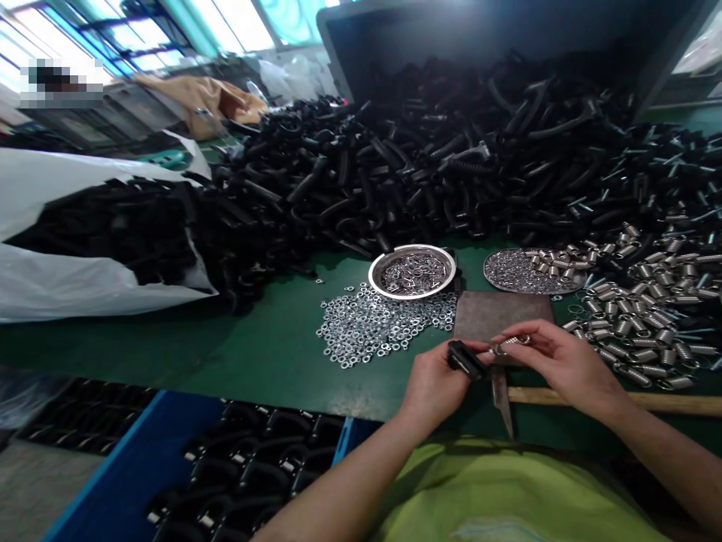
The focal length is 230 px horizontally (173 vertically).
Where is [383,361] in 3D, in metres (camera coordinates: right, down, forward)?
(0.038, 0.188, 0.375)

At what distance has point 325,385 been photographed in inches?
15.29

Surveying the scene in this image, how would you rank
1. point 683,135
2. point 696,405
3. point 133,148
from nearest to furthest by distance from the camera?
point 696,405 < point 683,135 < point 133,148

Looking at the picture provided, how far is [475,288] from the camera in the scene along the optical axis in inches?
15.56

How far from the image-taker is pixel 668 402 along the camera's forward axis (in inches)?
7.33

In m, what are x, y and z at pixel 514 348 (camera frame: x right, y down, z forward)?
(0.155, 0.107, 0.208)

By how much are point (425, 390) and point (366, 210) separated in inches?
16.47

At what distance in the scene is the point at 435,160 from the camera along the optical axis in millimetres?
438

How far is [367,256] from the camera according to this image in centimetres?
55.0

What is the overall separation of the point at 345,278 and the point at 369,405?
0.307 meters

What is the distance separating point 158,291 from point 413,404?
1.548 feet

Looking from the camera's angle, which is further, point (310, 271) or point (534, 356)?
point (310, 271)

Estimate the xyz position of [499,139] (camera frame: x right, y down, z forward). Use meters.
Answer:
(0.262, -0.339, 0.395)

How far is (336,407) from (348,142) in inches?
24.95

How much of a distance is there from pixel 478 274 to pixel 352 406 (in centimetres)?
34.6

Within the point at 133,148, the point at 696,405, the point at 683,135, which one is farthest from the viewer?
the point at 133,148

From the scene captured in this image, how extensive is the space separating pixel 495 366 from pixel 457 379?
93 mm

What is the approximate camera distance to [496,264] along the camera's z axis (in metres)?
0.406

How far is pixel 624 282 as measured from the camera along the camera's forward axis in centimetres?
28.7

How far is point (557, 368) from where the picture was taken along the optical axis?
173mm

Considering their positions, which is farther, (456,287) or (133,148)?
(133,148)

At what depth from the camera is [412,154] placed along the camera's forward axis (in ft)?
1.523

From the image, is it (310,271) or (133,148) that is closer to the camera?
(310,271)
